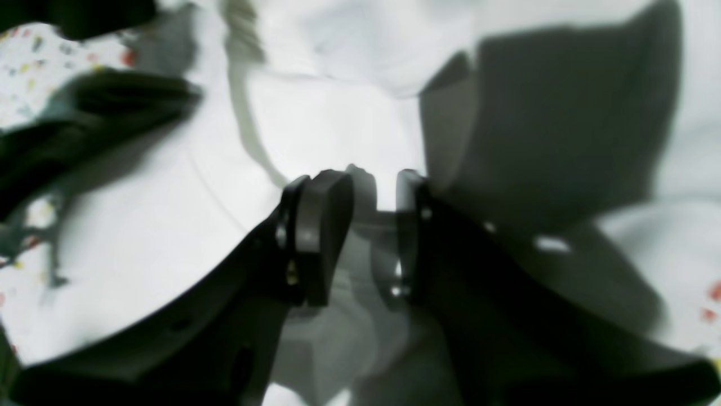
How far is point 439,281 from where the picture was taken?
0.083 metres

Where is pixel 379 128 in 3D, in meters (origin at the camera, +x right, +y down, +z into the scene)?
(0.010, -0.041, 0.170)

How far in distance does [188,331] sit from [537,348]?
5.9cm

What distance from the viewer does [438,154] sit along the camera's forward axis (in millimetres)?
161

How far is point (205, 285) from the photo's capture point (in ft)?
0.221

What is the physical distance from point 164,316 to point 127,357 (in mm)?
11

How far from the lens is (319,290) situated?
9.0cm

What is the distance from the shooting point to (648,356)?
46 mm

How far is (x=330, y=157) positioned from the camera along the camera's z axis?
17.4 centimetres

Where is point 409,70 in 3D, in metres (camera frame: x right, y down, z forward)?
(0.026, -0.073, 0.169)

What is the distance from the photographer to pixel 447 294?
7.9cm

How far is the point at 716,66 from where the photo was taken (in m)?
0.133

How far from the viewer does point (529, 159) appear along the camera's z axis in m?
0.152

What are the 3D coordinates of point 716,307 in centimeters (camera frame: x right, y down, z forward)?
(14.9, 4.4, 12.6)
